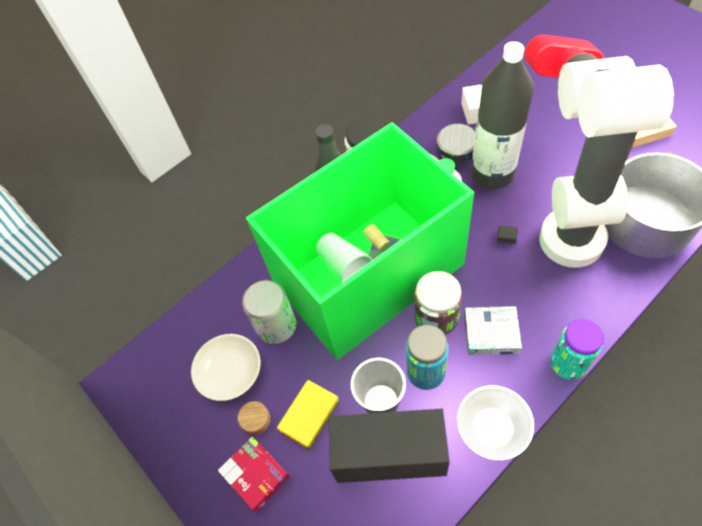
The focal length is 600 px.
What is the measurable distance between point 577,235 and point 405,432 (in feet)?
1.53

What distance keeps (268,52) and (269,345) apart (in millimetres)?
1900

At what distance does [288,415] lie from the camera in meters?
0.98

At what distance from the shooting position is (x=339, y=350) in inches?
40.30

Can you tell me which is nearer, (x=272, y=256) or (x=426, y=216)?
(x=272, y=256)

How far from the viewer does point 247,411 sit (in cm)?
99.4

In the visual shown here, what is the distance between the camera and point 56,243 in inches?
86.58

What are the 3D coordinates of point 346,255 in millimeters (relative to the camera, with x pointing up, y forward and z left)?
(13, 1033, 8)

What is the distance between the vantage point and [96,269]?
212.3 centimetres

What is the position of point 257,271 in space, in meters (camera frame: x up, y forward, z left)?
(-0.016, 1.158, 0.180)

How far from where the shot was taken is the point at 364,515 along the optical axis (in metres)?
0.92

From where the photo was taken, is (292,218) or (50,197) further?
(50,197)

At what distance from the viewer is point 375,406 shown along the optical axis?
1.00 meters

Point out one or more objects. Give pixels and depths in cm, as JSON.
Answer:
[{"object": "pot", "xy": [659, 203], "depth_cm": 114.7}, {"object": "box", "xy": [388, 445], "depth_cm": 86.8}, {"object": "can", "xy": [455, 143], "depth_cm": 123.0}, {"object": "cup", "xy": [341, 256], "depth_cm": 103.6}]

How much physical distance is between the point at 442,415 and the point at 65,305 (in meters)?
1.62

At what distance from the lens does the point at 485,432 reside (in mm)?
959

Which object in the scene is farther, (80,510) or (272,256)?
(272,256)

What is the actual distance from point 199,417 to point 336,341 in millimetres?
270
